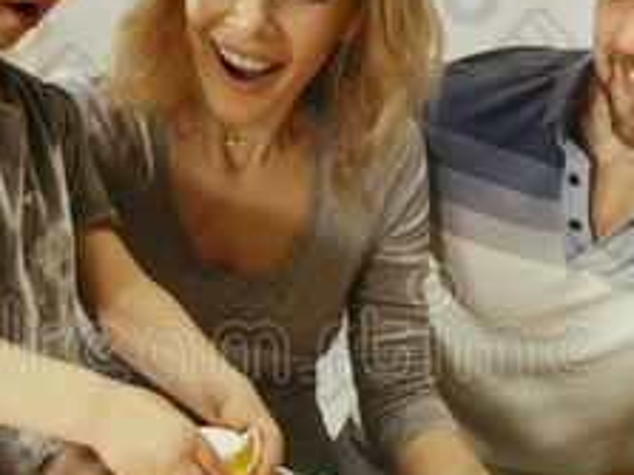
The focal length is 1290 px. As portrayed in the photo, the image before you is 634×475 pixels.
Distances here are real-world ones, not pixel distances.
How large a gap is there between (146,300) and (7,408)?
41 cm

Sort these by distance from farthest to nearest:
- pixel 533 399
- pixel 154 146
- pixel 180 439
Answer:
pixel 533 399
pixel 154 146
pixel 180 439

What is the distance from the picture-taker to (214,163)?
1.53 m

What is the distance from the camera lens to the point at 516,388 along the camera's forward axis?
5.90ft

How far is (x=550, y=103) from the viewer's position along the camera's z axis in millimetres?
1815

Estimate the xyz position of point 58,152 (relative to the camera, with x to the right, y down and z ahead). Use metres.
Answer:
(-0.25, -0.08, 1.28)

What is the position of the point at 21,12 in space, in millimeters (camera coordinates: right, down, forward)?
(-253, -192, 1116)

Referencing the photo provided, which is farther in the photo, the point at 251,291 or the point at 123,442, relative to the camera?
the point at 251,291

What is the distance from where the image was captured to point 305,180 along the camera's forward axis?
154 centimetres

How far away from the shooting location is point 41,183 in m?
1.24

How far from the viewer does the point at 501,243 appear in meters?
1.80

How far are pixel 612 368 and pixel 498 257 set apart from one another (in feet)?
0.71

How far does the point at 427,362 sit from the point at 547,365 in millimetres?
291

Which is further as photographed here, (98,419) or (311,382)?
(311,382)

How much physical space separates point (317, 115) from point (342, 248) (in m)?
0.16

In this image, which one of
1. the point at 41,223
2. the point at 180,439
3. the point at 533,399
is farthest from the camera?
the point at 533,399

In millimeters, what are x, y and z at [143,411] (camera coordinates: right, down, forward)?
(-119, 119, 878)

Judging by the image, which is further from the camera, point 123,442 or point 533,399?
point 533,399

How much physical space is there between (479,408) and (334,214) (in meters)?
0.46

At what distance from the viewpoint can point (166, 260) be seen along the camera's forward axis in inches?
60.6

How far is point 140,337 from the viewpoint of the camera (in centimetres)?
130

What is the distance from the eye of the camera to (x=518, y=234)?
1.78 metres

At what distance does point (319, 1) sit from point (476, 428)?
0.76m
